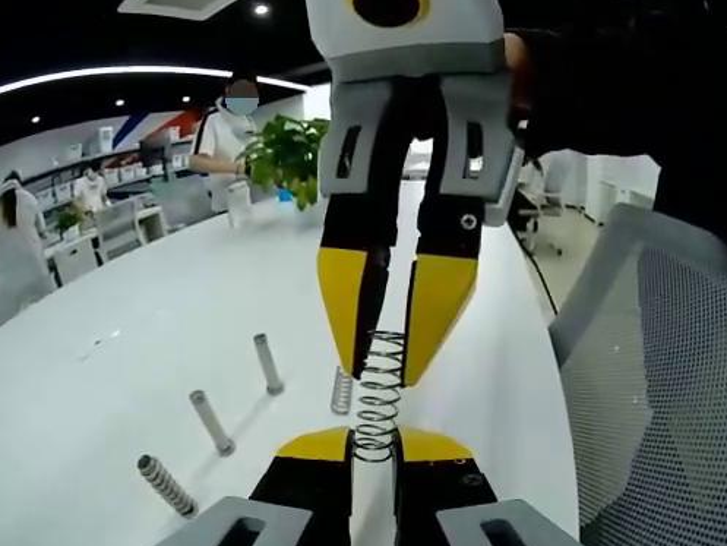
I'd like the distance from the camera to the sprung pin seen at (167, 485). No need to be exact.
0.12 m.
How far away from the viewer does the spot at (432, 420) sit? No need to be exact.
0.21 m.
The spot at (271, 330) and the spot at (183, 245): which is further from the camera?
The spot at (183, 245).
